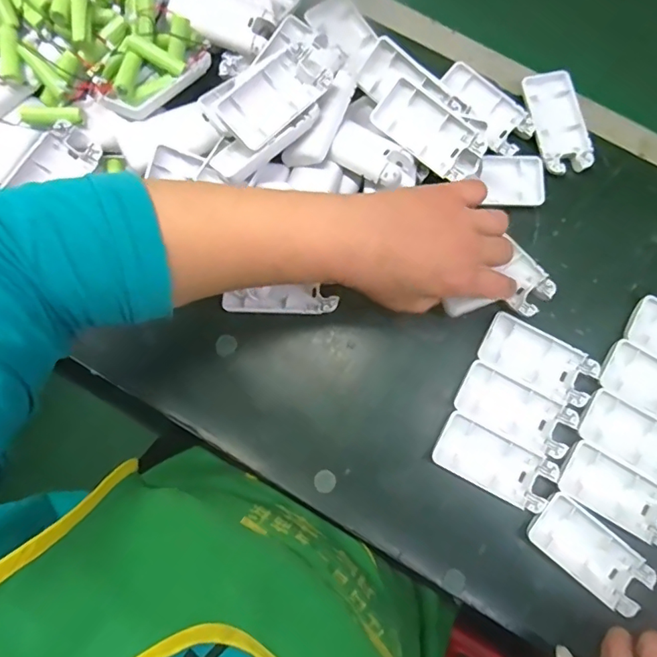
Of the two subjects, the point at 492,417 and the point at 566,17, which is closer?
the point at 492,417

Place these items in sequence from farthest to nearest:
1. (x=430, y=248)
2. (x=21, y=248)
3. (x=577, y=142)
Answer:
(x=577, y=142)
(x=430, y=248)
(x=21, y=248)

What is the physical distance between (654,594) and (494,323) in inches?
9.62

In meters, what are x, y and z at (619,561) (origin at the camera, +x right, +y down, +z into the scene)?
(0.229, 0.183, 0.384)

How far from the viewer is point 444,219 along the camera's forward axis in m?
0.33

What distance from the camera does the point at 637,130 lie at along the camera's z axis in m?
0.45

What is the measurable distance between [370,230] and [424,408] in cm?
16.5

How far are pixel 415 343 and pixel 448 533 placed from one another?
0.504 ft

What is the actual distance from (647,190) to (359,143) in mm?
266

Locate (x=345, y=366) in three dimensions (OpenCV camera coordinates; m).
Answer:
(0.015, 0.032, 0.421)

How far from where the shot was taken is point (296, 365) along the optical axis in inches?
16.74

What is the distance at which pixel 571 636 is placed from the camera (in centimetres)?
37.6

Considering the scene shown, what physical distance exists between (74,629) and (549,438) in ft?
1.13

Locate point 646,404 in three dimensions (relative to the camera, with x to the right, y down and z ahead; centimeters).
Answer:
(26.1, 6.3, 39.6)

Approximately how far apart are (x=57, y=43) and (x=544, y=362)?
1.625 feet

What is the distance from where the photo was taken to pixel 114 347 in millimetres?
432

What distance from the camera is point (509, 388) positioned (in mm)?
411

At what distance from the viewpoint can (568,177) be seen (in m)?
0.44

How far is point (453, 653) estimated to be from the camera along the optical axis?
83.2cm

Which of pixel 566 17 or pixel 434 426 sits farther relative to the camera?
pixel 566 17

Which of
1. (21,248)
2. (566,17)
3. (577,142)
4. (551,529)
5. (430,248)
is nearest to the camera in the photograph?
(21,248)

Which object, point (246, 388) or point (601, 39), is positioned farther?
point (601, 39)

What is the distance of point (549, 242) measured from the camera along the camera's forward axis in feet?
1.41
